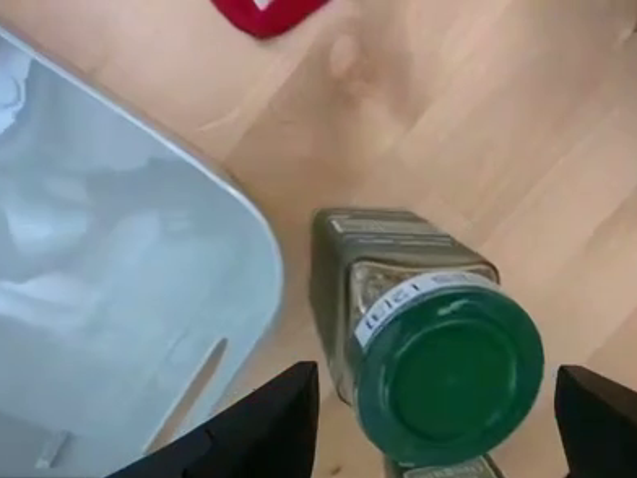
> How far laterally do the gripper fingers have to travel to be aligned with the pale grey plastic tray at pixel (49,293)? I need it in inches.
left: 5.2 in
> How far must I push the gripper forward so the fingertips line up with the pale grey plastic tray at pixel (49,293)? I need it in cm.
8.6 cm
